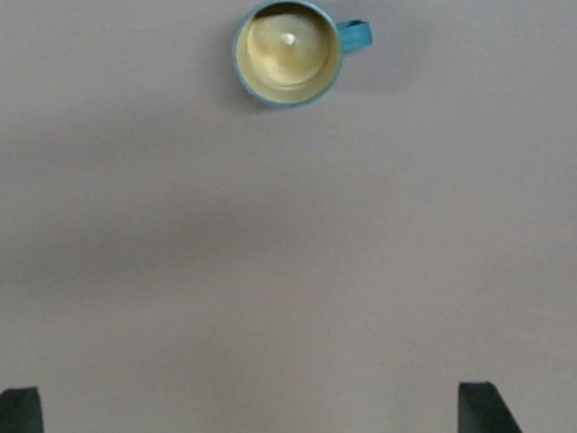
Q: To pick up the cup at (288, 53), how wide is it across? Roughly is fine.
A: I'd put it at 9cm.
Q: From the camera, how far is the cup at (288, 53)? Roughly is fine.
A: Somewhere near 61cm.
